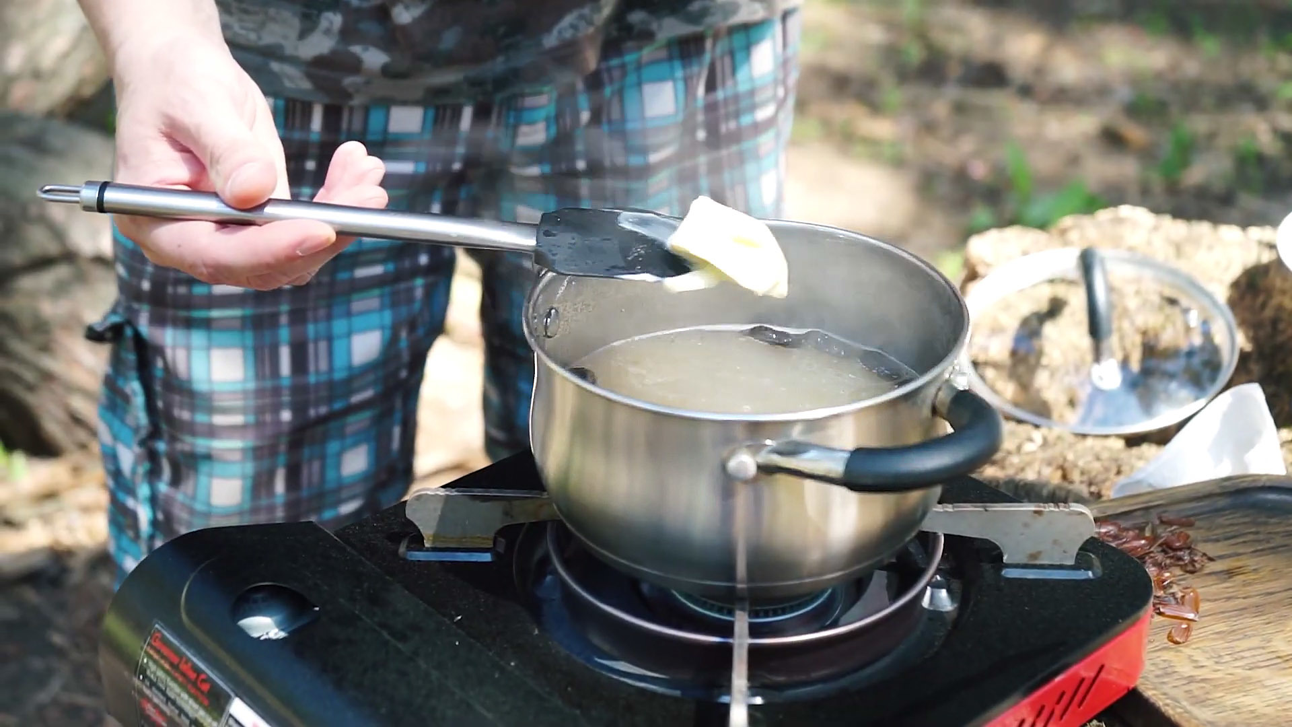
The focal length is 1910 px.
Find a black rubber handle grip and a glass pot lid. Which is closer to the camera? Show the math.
Black rubber handle grip: pixel (930, 453), depth: about 66.8 cm
Glass pot lid: pixel (1097, 342), depth: about 108.2 cm
Depths: 66.8 < 108.2
Closer: black rubber handle grip
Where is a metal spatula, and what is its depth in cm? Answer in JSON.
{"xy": [547, 238], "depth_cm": 76.8}
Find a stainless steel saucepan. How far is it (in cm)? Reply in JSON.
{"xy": [758, 463], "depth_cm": 67.9}
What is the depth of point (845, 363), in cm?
81.1
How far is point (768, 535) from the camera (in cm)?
70.1
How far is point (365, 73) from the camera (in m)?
0.927
